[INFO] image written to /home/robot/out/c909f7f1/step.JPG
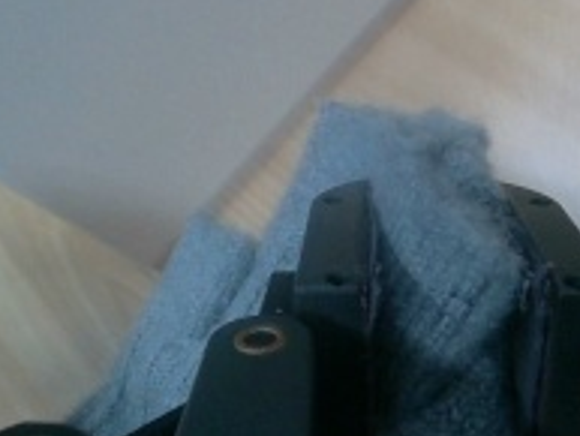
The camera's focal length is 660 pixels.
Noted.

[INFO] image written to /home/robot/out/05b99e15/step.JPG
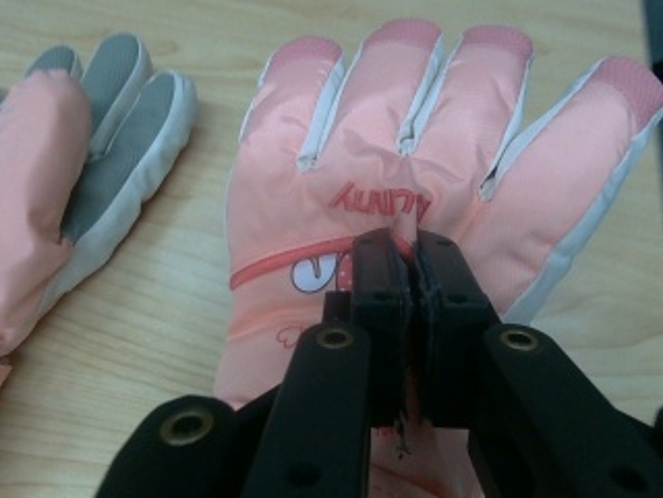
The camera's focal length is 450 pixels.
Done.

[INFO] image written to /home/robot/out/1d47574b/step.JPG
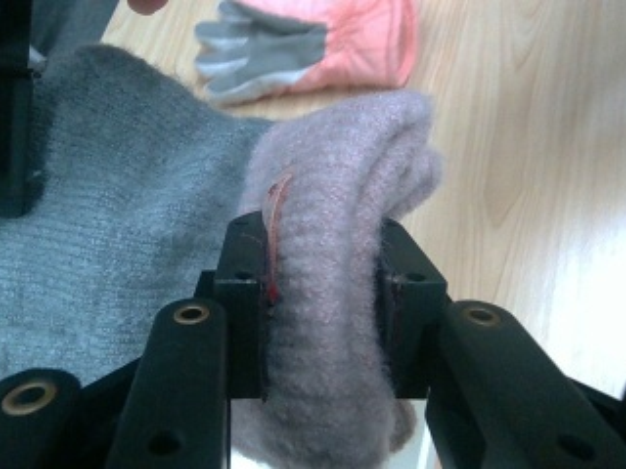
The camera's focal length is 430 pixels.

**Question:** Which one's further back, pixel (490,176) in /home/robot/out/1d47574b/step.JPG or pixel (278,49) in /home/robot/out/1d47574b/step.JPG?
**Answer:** pixel (278,49) in /home/robot/out/1d47574b/step.JPG

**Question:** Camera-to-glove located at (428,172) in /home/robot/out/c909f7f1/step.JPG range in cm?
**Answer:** 10.0

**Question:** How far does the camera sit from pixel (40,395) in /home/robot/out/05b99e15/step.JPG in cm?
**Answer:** 17.6

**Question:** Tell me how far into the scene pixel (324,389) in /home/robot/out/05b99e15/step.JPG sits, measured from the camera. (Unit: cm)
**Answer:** 6.0

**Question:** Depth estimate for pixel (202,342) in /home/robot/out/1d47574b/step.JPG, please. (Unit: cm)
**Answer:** 6.3

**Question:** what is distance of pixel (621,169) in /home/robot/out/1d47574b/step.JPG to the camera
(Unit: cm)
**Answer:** 28.4

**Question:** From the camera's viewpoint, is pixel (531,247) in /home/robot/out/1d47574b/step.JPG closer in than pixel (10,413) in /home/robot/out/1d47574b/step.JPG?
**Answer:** no

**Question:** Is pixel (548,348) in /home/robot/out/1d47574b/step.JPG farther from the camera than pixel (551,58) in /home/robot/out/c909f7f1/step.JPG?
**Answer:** yes

